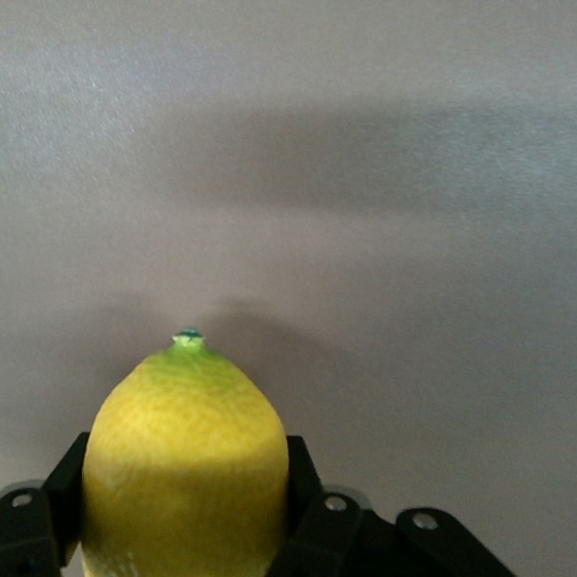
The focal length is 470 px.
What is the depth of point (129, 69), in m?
0.149
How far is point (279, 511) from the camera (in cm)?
11.9
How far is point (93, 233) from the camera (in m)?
0.166
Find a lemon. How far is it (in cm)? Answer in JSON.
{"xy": [185, 465], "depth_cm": 10.9}
